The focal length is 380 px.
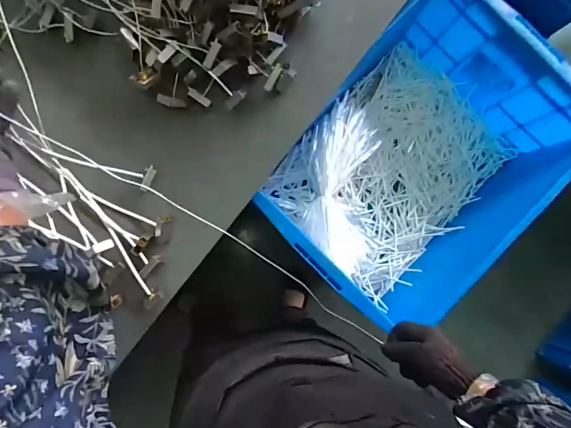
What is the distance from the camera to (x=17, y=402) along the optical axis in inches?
10.19

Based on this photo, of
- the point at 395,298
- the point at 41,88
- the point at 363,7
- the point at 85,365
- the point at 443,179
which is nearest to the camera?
the point at 85,365

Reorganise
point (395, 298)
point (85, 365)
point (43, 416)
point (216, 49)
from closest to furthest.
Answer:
point (43, 416) < point (85, 365) < point (216, 49) < point (395, 298)

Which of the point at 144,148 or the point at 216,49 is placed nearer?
the point at 216,49

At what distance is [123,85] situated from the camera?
0.527 meters

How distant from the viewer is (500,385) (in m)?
0.461

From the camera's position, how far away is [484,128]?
0.835 metres

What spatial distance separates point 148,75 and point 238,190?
7.51 inches

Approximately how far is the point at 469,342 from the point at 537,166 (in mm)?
495

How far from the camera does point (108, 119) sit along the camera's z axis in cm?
53.6

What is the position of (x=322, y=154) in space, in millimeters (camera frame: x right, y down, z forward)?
(71, -116, 759)

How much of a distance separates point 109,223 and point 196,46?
0.255m

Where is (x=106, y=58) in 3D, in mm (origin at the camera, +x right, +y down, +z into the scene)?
(-245, -212, 518)

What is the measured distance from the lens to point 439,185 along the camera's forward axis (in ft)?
2.802

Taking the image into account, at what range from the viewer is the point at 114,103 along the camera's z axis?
21.00 inches

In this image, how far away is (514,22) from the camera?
0.677 metres

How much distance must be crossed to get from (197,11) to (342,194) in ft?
1.613

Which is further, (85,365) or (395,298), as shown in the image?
(395,298)

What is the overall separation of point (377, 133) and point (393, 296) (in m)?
0.338

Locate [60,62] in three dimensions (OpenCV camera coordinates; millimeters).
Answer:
(-307, -206, 512)

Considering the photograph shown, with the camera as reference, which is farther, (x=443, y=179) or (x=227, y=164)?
(x=443, y=179)

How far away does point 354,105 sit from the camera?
0.803m

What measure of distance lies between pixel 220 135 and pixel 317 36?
0.650 ft
